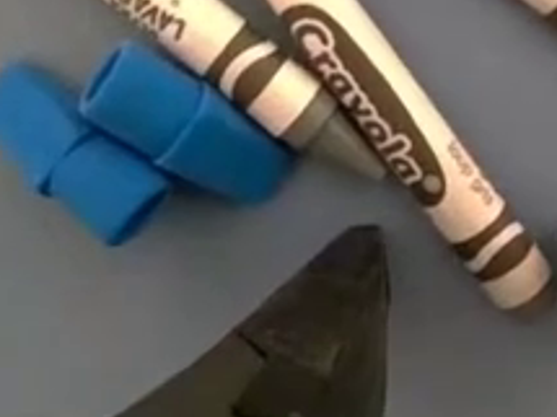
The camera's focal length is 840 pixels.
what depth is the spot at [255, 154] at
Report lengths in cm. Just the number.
10.0

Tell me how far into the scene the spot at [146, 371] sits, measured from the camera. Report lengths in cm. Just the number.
11.1

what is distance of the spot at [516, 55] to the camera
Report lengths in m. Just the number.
0.100

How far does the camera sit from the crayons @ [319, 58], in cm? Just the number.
9.7

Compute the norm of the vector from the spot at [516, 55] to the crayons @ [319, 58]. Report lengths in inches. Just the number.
1.0

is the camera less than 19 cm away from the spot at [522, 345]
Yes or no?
yes

